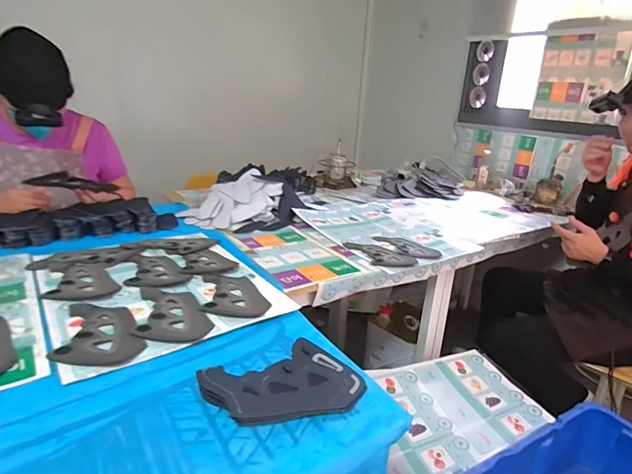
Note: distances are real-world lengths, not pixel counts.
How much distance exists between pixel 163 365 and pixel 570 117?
212.3cm

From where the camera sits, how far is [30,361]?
0.63 metres

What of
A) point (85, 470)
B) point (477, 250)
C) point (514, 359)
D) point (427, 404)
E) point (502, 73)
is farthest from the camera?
point (502, 73)

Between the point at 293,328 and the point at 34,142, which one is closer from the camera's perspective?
the point at 293,328

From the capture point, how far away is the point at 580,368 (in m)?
1.33

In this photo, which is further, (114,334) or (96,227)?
(96,227)

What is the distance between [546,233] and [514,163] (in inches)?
30.52

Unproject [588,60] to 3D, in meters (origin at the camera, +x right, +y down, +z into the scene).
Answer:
(1.306, -0.846, 1.800)

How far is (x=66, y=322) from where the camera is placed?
28.38 inches

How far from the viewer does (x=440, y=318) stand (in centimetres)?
128.3

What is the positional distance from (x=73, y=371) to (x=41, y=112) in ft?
2.87

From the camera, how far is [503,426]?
3.311 ft

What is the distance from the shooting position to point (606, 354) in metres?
1.11

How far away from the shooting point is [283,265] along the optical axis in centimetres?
101.2

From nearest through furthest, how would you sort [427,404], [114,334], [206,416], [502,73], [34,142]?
[206,416] → [114,334] → [427,404] → [34,142] → [502,73]

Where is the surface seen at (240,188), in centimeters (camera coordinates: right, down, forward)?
(-26.1, -16.9, 144.3)

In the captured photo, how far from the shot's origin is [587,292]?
51.55 inches

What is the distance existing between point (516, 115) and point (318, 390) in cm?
214.6

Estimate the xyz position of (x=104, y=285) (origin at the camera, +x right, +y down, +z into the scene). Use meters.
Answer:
(-0.422, 0.098, 0.855)

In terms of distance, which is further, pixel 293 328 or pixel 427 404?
pixel 427 404

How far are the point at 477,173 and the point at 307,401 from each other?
204.7 centimetres

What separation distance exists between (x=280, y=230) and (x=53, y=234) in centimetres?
58.2

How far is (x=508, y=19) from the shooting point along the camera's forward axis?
7.027ft
